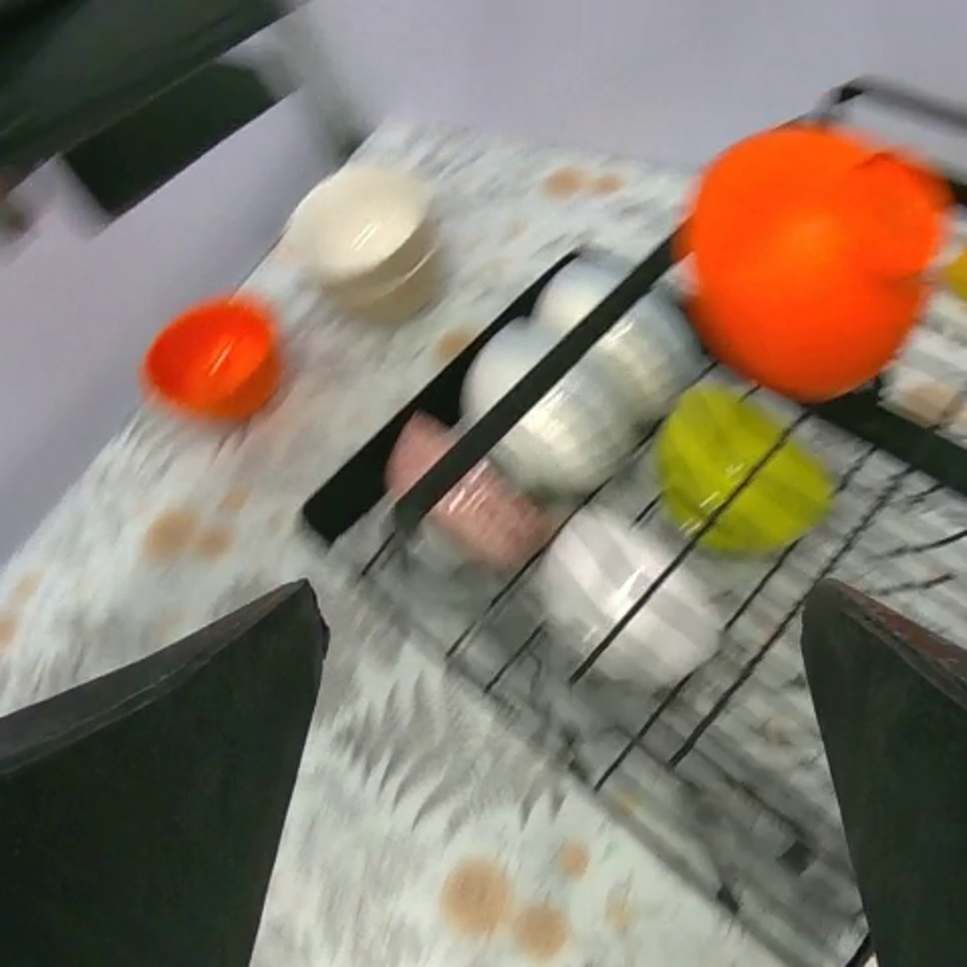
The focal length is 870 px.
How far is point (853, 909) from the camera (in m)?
0.444
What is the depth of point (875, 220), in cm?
31.1
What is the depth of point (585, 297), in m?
0.541
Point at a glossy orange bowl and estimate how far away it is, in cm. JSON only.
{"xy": [214, 361], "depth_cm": 69.0}
